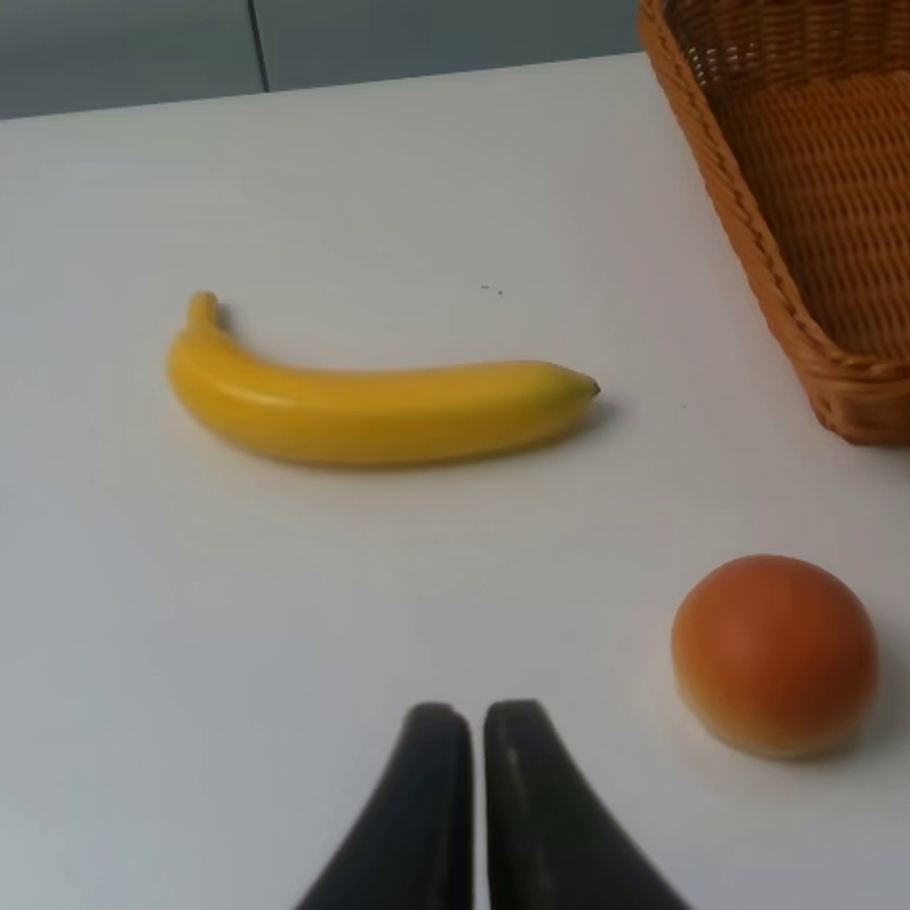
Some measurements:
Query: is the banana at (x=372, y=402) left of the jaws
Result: yep
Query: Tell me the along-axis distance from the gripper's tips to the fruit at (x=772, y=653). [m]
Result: 0.213 metres
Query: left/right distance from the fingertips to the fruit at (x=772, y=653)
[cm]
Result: 10.4 centimetres to the right
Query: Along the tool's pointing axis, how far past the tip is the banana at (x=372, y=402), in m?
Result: 0.327 metres
